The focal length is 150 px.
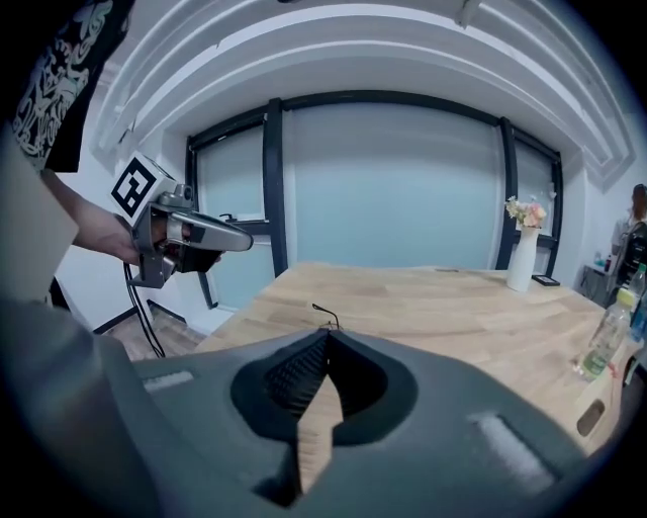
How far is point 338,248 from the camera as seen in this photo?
1087 millimetres

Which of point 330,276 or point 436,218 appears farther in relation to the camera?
point 436,218

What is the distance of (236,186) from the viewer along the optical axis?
110.0cm

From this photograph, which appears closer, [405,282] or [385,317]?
[385,317]

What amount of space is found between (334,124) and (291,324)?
1.195m

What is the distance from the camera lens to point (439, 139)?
759mm

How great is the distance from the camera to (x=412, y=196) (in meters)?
0.902

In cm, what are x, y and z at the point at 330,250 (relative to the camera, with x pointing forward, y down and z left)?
(110.2, -3.1, -3.4)

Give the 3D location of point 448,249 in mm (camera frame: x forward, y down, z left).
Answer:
(934, -39, -893)

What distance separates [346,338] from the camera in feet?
0.314

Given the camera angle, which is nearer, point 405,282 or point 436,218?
point 405,282

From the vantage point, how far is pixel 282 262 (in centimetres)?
108.1

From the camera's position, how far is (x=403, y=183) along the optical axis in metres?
0.893

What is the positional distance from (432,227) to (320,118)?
108.9cm

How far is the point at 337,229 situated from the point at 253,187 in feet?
2.406

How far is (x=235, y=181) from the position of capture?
3.572 feet

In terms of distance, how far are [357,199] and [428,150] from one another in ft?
2.024
